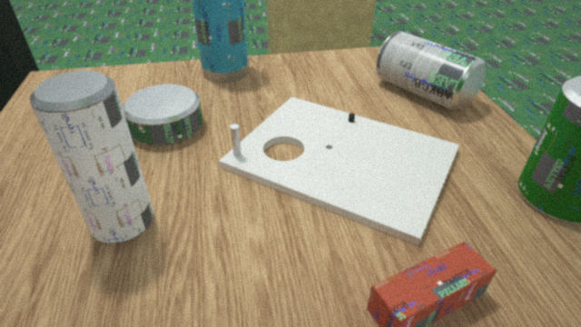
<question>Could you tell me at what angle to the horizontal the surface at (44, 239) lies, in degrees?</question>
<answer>0 degrees</answer>
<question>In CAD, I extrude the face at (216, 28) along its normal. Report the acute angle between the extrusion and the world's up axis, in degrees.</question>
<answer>90 degrees</answer>
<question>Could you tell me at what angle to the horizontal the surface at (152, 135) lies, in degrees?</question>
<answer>90 degrees</answer>
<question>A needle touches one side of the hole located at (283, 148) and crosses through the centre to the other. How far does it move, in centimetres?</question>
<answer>4.4 centimeters</answer>
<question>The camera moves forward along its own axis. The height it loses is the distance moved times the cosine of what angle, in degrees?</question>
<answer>51 degrees</answer>
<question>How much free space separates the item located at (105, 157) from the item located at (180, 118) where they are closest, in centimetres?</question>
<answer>8.3 centimeters</answer>
